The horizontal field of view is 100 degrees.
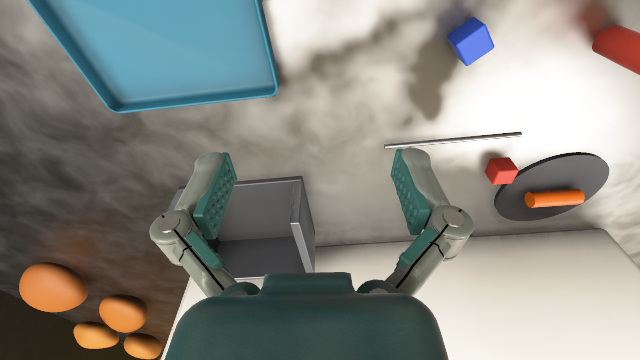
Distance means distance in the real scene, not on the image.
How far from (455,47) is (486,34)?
24mm

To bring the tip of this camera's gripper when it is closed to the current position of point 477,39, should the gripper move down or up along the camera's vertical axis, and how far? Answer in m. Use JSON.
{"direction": "up", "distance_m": 0.110}

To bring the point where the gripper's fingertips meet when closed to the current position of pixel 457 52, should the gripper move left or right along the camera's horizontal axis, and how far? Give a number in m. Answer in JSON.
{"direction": "right", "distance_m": 0.126}

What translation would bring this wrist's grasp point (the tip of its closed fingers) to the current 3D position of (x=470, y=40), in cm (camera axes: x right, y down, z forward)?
(13.0, -10.9, 10.7)

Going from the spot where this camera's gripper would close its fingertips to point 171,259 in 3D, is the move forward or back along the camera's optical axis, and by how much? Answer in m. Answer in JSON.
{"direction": "back", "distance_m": 0.028}

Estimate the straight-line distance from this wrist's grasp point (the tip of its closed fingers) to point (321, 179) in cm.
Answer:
26.0

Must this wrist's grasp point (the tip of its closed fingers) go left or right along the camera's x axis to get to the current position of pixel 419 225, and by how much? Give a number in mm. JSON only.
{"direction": "right", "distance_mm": 38}

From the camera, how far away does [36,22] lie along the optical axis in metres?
0.239

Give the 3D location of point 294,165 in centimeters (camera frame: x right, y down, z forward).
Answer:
(-3.4, -1.9, 36.0)

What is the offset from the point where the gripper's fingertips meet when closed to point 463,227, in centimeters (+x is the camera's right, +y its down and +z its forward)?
(4.8, 2.3, -3.6)

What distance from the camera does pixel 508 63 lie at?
0.872 ft

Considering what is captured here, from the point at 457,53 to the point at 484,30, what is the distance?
0.027 meters

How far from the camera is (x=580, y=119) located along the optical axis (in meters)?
0.311

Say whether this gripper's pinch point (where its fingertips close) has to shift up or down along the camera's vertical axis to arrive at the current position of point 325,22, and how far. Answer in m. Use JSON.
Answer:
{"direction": "up", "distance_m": 0.132}

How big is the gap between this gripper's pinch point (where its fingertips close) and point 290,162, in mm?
240

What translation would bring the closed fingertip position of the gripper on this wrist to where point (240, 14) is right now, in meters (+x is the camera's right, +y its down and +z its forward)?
(-0.065, -0.135, 0.113)

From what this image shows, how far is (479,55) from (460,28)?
29mm

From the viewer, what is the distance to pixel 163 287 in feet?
2.065

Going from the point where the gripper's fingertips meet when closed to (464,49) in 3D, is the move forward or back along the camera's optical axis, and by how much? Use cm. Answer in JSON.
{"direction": "forward", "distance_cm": 11.2}

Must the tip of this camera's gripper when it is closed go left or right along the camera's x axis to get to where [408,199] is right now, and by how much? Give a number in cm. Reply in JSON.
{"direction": "right", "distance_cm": 3.6}
